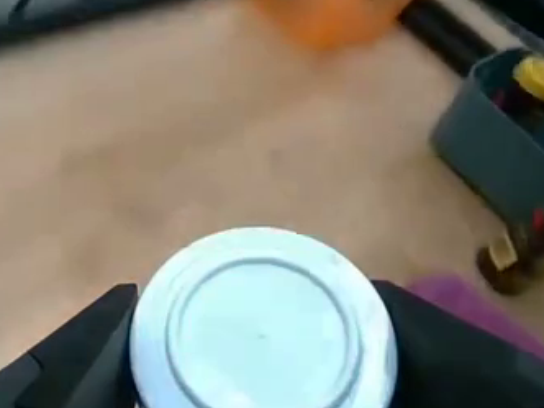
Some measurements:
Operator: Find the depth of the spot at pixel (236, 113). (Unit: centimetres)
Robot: 47.3 cm
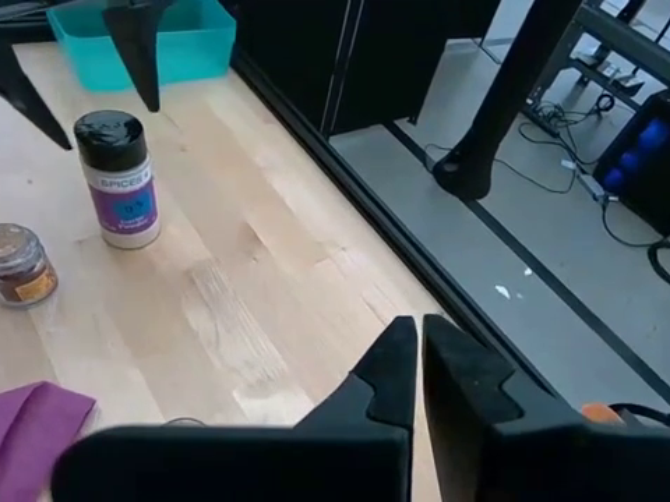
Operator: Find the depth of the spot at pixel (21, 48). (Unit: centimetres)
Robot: 55.0 cm
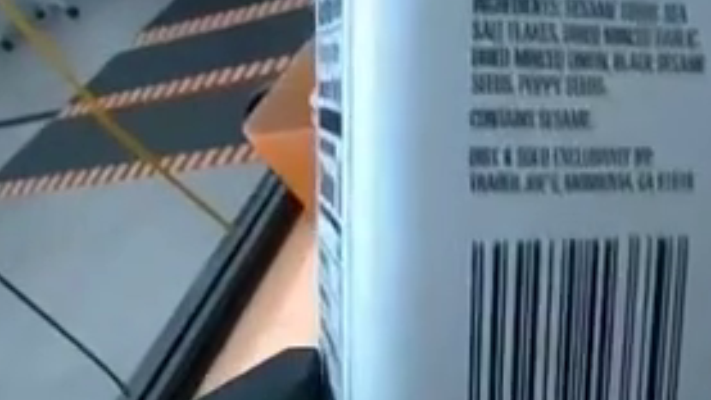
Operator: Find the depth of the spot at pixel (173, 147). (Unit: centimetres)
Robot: 288.4 cm
